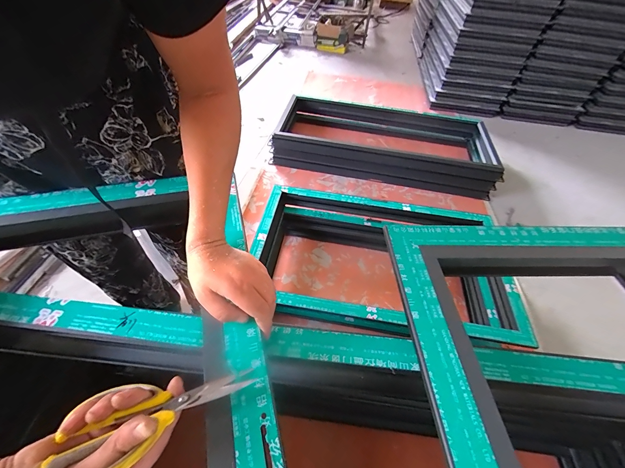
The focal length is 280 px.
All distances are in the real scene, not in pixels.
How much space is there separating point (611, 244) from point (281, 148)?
1.503 metres

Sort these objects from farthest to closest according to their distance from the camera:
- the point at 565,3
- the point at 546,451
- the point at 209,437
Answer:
1. the point at 565,3
2. the point at 546,451
3. the point at 209,437

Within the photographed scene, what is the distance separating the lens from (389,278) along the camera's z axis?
3.957ft

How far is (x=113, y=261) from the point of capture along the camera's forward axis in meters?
0.667

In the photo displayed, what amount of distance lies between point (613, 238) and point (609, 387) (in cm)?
24.1

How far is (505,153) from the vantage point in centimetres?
191.1

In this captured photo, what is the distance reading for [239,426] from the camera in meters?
0.270

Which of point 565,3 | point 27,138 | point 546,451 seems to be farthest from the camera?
point 565,3

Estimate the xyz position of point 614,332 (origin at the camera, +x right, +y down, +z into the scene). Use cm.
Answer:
(122.3, 39.9, 112.9)

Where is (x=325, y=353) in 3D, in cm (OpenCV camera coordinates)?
(1.8, 16.5, 38.3)

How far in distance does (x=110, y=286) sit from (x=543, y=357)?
93.3 cm

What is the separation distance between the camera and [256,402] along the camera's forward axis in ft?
0.936

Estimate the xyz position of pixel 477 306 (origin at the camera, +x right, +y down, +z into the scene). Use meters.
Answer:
(0.621, 0.273, 1.045)

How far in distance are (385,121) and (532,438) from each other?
177.7 cm

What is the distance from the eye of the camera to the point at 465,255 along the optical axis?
0.427 m

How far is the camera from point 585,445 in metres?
0.742

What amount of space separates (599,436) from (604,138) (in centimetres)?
221.1

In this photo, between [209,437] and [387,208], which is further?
[387,208]

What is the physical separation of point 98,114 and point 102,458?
0.412m

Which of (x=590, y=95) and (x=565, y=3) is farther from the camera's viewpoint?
(x=590, y=95)

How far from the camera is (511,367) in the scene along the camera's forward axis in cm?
38.7

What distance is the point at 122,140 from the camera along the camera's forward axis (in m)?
0.434

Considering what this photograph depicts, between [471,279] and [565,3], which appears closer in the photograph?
[471,279]
